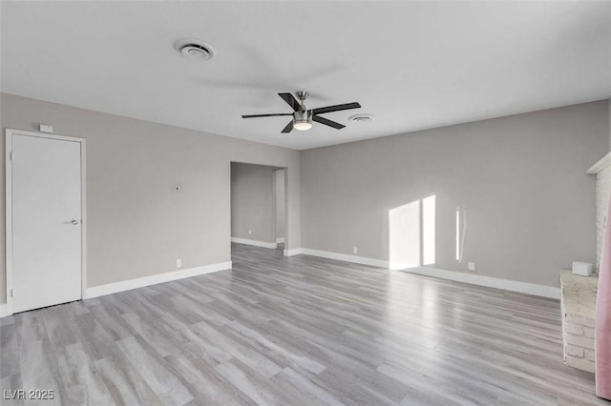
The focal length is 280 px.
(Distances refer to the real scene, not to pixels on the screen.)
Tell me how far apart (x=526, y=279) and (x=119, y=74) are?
5.74 metres

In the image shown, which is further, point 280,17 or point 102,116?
point 102,116

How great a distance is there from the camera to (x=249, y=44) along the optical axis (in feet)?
7.41

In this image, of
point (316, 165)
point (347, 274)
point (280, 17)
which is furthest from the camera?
point (316, 165)

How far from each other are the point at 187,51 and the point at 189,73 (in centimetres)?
50

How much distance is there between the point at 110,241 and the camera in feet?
13.4

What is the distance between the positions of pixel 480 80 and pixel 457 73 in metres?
0.36

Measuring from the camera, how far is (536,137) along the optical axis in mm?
3945

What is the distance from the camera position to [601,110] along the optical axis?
3.49 m

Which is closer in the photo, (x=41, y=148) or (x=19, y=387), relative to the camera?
(x=19, y=387)

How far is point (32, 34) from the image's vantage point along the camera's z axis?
212 cm

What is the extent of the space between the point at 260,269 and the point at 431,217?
336 cm

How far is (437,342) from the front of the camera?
104 inches

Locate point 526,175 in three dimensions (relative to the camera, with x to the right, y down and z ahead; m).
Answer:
(3.19, -0.39, 4.02)

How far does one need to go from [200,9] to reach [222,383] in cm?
264

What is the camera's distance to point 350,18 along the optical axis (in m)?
1.95

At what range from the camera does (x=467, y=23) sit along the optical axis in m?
2.00

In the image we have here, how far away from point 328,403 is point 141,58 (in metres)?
3.16

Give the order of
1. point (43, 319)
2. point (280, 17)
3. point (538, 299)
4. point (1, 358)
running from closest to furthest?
point (280, 17) < point (1, 358) < point (43, 319) < point (538, 299)

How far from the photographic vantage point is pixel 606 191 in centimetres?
297

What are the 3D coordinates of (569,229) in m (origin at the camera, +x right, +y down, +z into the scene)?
(3.51, 0.35, 3.71)

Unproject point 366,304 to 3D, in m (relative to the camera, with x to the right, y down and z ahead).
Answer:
(0.79, 1.32, 3.62)
